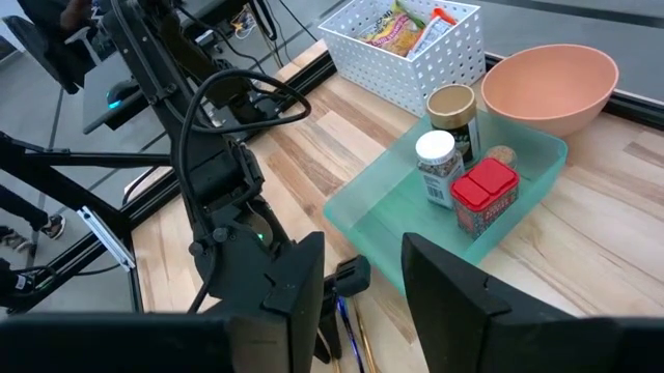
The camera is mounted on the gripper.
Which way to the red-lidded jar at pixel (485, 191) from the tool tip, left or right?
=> right
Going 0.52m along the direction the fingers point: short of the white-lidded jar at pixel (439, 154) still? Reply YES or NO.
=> NO
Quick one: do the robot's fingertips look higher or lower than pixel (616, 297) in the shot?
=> higher
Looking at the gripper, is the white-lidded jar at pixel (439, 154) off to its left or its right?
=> right
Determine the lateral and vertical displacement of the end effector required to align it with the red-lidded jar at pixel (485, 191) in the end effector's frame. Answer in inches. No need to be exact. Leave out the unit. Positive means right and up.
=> 6, -3
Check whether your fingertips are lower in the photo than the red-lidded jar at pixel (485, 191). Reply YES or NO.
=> YES
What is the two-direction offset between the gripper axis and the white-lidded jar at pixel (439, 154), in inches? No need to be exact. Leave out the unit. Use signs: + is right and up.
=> 4, -2
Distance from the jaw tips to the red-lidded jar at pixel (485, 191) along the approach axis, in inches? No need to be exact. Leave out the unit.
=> 10
